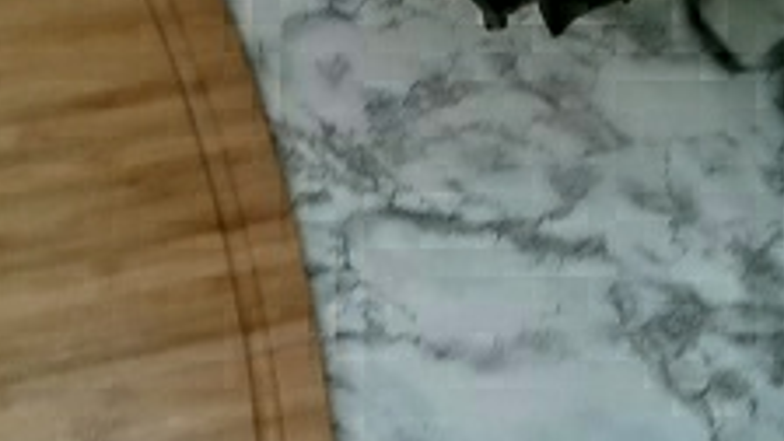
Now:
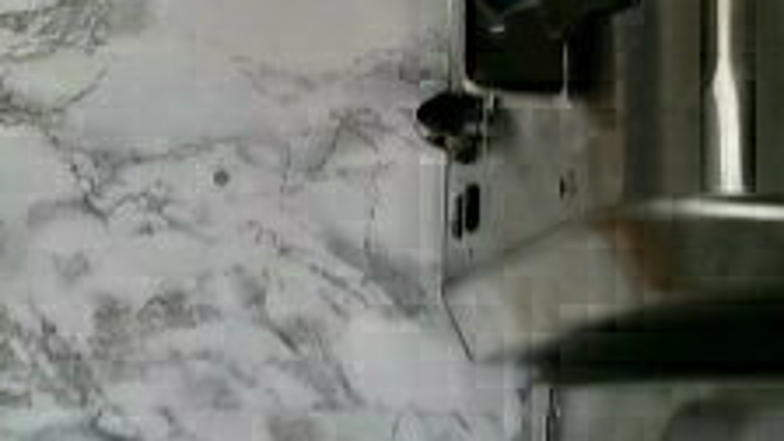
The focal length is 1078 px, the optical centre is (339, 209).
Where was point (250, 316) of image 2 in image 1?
[507, 83]
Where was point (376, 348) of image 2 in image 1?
[630, 89]
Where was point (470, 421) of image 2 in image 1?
[737, 137]
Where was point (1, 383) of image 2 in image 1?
[299, 184]
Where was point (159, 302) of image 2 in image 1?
[421, 86]
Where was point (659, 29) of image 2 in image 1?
out of view
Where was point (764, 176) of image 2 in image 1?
out of view
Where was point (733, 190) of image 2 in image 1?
out of view
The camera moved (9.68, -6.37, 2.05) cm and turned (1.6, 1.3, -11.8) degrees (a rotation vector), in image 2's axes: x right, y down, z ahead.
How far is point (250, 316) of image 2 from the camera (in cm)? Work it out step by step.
Match in image 1: (507, 83)
Lens distortion: small
With the camera's turn undone = (507, 83) rotated by (-1.6, -1.3, 11.8) degrees = (501, 148)
Disparity in x = 501 - 250 = 251 px
Pixels from centre = 501 - 339 = 162 px
Depth = (focal length * move right - pixels from centre * move ahead) / disparity = (1078 * 9.68 - 162 * 2.05) / 251 = (10435.04 - 332.1) / 251 = 10102.94 / 251 = 40.3 cm
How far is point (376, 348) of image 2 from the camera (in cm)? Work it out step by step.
Match in image 1: (630, 89)
Lens distortion: small
With the camera's turn undone = (630, 89) rotated by (-1.6, -1.3, 11.8) degrees = (619, 179)
Disparity in x = 619 - 376 = 243 px
Pixels from centre = 619 - 339 = 280 px
Depth = (focal length * move right - pixels from centre * move ahead) / disparity = (1078 * 9.68 - 280 * 2.05) / 243 = (10435.04 - 574) / 243 = 9861.04 / 243 = 40.6 cm
